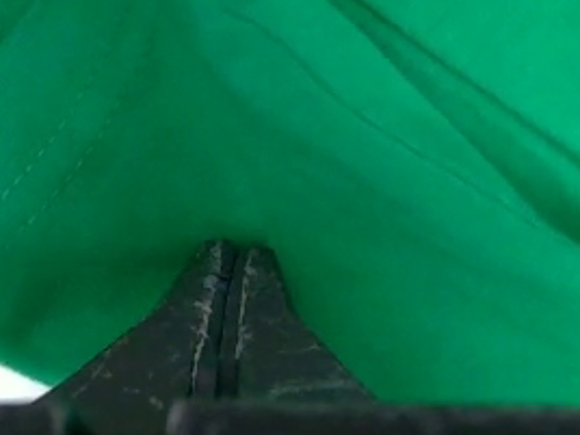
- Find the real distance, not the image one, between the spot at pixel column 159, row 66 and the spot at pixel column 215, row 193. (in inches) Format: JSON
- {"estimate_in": 0.9}
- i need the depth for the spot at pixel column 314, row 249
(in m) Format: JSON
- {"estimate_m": 0.147}
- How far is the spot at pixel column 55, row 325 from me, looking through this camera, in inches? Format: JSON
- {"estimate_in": 6.0}
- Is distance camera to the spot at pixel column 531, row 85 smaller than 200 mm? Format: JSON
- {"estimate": true}
